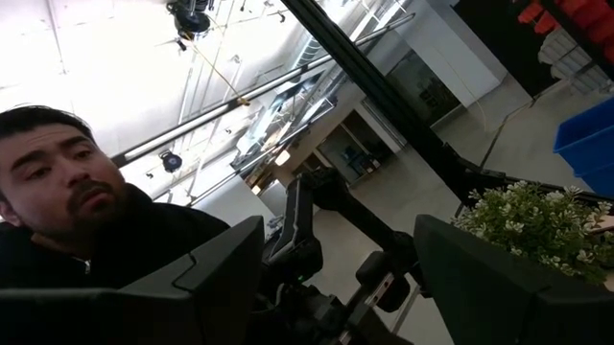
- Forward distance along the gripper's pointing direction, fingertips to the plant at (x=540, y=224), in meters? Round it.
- Around 0.23 meters.
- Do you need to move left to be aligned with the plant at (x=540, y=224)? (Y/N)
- N.
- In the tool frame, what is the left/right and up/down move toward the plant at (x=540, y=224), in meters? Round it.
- 0.27 meters to the right, then 0.13 meters down.
